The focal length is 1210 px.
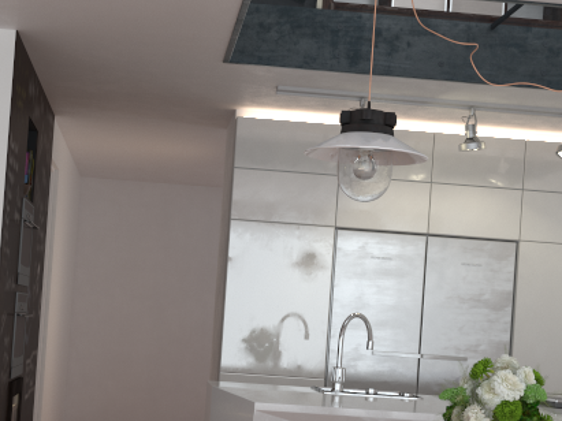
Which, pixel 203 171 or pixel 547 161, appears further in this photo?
pixel 203 171

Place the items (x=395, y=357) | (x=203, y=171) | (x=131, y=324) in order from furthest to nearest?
(x=131, y=324), (x=203, y=171), (x=395, y=357)

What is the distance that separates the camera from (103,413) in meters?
11.6

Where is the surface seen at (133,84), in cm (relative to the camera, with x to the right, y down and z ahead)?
(-83, -71, 684)

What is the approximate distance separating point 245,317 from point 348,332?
0.63 meters

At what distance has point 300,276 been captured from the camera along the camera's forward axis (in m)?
7.27

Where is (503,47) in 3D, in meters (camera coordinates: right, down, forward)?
(1.12, -0.82, 6.25)

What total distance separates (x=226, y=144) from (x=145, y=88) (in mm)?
1311

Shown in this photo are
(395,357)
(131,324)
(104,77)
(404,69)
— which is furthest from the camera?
(131,324)

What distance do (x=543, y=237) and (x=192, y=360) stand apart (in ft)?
16.7

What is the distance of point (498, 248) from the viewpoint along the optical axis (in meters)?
7.43

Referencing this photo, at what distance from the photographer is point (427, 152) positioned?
24.3 ft

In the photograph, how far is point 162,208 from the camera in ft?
38.7

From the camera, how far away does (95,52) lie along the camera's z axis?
6075 mm

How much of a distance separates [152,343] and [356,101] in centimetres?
536

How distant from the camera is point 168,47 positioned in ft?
19.2

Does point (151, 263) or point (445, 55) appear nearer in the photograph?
point (445, 55)

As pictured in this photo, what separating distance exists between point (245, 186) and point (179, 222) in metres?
4.61

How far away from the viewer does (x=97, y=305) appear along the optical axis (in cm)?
1166

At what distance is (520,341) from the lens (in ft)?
24.2

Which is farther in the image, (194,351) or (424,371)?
(194,351)

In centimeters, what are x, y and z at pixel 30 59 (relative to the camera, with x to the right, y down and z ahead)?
(-131, -79, 634)

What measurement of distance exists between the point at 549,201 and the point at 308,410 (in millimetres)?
2817
